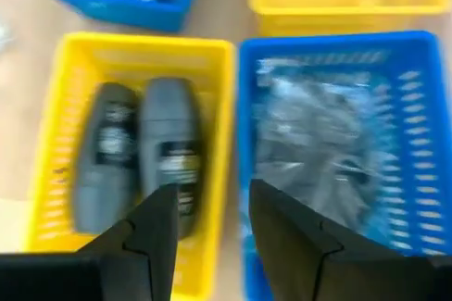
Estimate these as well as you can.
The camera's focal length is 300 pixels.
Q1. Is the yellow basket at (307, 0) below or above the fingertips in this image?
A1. above

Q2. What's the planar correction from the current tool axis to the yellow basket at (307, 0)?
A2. 9.0 centimetres right, 7.7 centimetres up

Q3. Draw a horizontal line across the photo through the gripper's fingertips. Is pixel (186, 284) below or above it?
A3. below

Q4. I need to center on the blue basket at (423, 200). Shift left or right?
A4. right

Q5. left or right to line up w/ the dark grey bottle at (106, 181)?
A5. left

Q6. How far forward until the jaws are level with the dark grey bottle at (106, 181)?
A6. approximately 7.2 centimetres

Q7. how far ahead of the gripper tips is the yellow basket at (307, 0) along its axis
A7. approximately 16.8 centimetres

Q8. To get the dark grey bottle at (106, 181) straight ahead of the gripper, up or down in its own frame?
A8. down

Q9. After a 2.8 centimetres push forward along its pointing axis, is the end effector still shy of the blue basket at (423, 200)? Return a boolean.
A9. true

